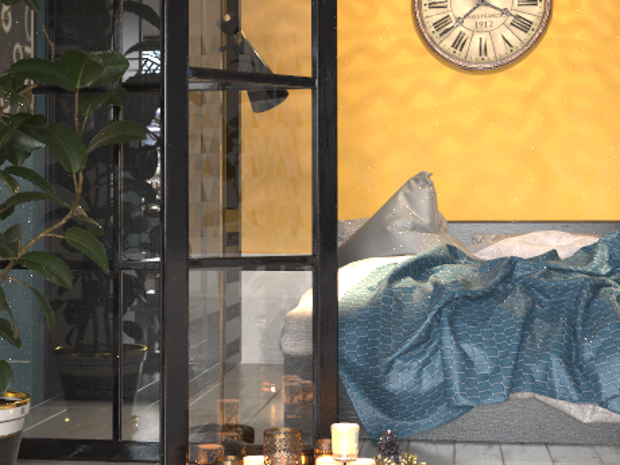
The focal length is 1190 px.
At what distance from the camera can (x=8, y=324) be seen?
135 inches

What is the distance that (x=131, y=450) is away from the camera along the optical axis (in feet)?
12.7

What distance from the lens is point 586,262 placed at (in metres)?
4.66

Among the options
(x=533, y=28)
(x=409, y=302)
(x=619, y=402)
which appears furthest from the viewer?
(x=533, y=28)

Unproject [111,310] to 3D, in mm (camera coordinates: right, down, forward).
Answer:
(-648, 254, 3879)

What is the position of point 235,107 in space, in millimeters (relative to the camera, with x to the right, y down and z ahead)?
(-223, -374, 3537)

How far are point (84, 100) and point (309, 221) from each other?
79cm

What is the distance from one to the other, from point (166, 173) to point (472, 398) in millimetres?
1381

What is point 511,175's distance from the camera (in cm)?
634

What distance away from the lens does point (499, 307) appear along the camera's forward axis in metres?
4.24

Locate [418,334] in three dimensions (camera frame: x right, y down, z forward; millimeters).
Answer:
(370, 349, 4117)

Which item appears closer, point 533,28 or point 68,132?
point 68,132

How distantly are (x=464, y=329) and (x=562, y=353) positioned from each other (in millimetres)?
340

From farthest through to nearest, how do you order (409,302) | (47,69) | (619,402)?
(409,302) > (619,402) > (47,69)

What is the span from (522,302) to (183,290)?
4.63ft

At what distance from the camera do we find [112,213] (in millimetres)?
3874

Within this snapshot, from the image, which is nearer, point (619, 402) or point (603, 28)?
point (619, 402)

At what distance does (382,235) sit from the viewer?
17.9 feet

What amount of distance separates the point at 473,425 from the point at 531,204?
2.33 meters

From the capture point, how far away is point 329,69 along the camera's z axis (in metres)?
3.75

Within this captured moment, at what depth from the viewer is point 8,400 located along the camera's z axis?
340cm

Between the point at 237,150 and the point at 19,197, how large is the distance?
68 centimetres

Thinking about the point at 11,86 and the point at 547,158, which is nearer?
the point at 11,86
